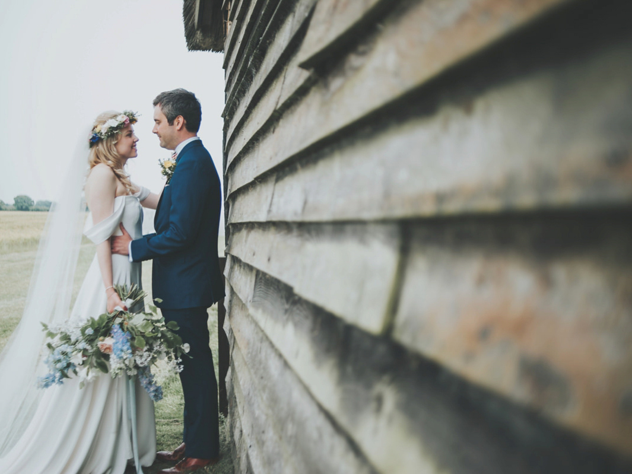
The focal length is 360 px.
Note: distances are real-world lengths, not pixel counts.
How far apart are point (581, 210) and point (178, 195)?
2.50 m

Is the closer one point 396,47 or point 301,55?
point 396,47

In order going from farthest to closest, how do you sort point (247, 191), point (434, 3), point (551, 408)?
point (247, 191) > point (434, 3) > point (551, 408)

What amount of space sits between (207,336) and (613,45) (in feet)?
9.49

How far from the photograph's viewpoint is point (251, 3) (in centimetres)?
189

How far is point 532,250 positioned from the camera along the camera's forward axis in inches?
14.3

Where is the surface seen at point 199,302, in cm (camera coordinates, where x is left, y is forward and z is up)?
(87, 268, -49)

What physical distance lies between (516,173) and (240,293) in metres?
1.85

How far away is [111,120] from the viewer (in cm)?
291

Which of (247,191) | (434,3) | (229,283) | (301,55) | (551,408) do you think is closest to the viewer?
(551,408)

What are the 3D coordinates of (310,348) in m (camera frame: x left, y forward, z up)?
(0.01, 0.86, -0.26)

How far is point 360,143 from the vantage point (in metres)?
0.70

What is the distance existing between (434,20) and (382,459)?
0.61m

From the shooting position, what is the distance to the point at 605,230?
1.02ft

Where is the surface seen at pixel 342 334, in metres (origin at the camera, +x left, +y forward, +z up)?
(-0.05, 0.73, -0.19)

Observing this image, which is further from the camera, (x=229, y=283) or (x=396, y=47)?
(x=229, y=283)

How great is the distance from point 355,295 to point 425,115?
32 cm

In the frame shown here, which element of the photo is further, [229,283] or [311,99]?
[229,283]

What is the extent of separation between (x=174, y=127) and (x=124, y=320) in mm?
1455

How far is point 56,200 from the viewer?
321 centimetres

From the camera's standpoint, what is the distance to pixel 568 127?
0.33 m

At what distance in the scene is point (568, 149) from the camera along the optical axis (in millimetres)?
326

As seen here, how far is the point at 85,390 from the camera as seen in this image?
269cm
